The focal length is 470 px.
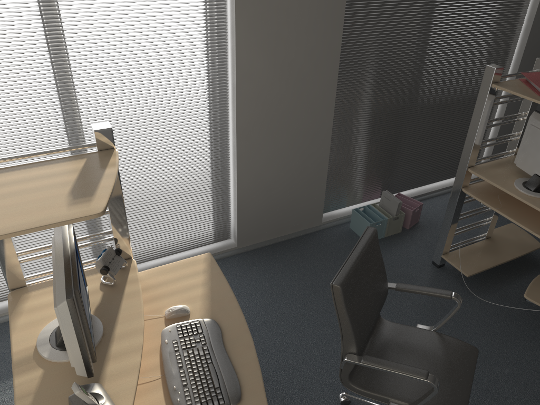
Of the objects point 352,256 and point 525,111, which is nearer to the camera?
point 352,256

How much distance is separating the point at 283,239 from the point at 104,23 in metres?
2.12

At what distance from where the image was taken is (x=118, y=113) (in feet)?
9.26

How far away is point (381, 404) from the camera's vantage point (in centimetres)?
263

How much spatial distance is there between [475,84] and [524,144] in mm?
1391

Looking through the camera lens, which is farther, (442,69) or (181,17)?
(442,69)

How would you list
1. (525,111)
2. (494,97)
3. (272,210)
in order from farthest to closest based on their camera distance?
(272,210) → (525,111) → (494,97)

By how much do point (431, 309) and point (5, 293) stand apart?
2880mm

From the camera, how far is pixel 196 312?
2.19m

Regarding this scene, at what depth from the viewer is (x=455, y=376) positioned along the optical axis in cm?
215

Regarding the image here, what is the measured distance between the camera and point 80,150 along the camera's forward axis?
111 inches

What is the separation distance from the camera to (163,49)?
9.45ft

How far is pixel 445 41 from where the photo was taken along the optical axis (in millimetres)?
3769

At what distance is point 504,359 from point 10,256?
2827 mm

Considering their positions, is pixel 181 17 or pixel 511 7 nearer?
pixel 181 17

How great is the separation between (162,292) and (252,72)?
1.54 meters

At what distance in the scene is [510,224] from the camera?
3.95 meters

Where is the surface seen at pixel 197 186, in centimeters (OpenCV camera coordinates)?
(-52, -11, 336)

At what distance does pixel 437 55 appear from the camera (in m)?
3.81

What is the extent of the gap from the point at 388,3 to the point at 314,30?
0.68 metres

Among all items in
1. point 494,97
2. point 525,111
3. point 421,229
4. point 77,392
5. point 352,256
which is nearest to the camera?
point 77,392

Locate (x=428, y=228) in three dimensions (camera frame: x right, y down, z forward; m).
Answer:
(1.39, 0.22, 4.11)

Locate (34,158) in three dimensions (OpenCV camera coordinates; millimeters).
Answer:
(-1375, -256, 2724)
